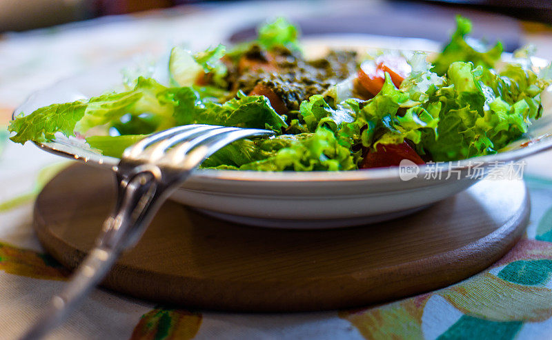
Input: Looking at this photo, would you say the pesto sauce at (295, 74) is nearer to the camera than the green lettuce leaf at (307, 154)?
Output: No.
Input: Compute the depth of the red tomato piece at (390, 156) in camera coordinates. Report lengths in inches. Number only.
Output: 13.9
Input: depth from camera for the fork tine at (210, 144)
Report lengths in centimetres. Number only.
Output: 31.2
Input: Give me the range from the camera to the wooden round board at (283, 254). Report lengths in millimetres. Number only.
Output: 348
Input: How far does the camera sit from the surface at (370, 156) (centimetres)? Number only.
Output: 36.1
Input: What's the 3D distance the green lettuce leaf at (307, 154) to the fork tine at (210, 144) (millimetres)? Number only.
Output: 48
